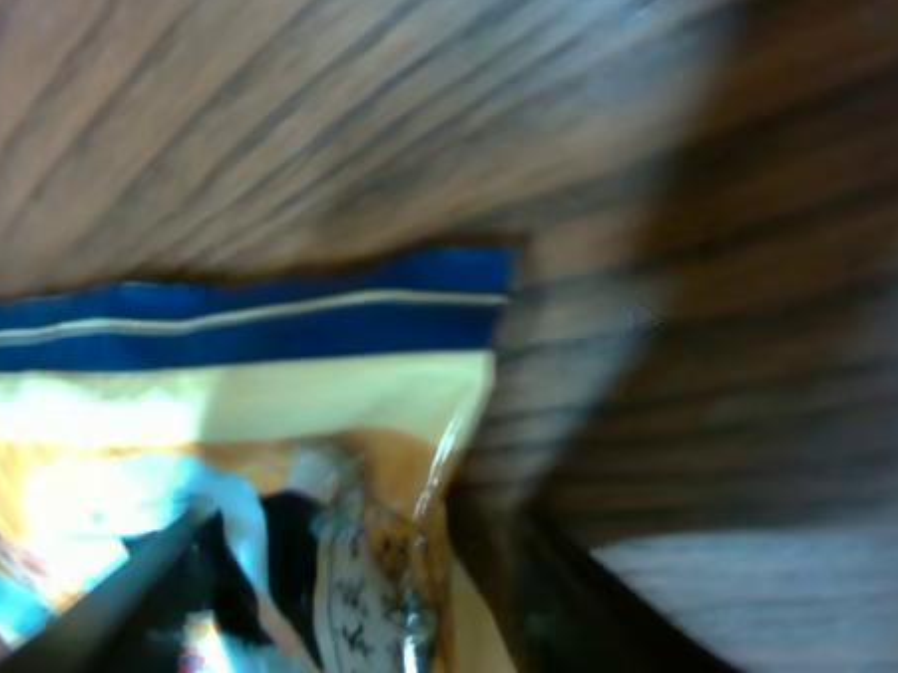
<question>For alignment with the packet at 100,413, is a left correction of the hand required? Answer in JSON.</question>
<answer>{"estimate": true}</answer>
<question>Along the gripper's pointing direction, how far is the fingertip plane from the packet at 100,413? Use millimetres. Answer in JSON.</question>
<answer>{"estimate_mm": 11}</answer>
